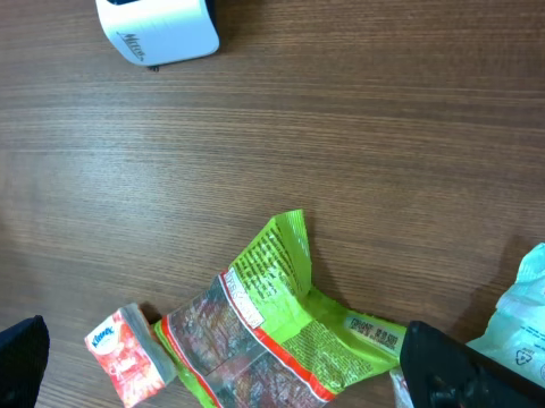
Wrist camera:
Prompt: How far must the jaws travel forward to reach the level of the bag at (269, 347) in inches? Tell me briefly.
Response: 5 inches ahead.

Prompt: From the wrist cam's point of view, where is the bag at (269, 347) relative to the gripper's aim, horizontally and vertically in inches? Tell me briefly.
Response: 1 inch to the right and 5 inches down, then it's aligned.

